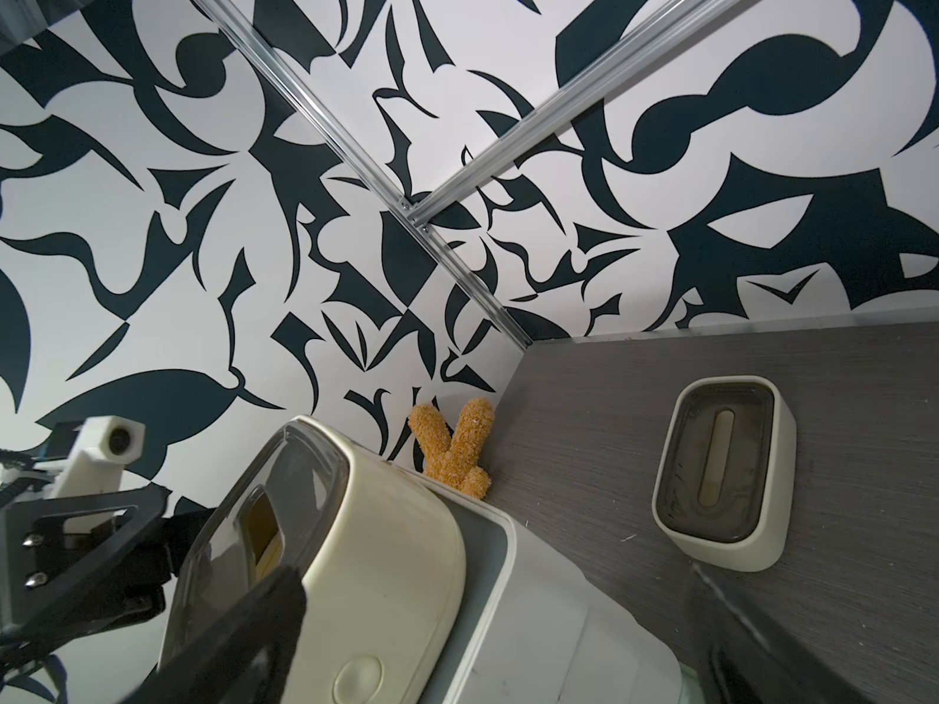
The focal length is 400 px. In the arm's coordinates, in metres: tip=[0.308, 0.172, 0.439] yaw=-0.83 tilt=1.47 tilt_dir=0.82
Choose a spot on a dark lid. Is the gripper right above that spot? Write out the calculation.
Dark lid: pixel (713, 467)
Going straight down, the gripper lands: below the picture
Offset right in the picture ≈ 0.023 m
Offset up in the picture ≈ 0.258 m
Picture right, in the arm's axes = (cos(yaw), sin(yaw)) = (cos(-0.83), sin(-0.83)) = (0.675, -0.738)
Picture up, in the arm's axes = (-sin(yaw), cos(yaw)) = (0.738, 0.675)
Move = offset right × picture right + offset up × picture up = 0.023 × (0.675, -0.738) + 0.258 × (0.738, 0.675) = (0.206, 0.157) m
Target = tip + move = (0.308, 0.172) + (0.206, 0.157) = (0.514, 0.329) m
Length of the move = √(0.206² + 0.157²) = 0.259 m
Lined up (within 0.02 m)? 0.259 ≥ 0.02, so no
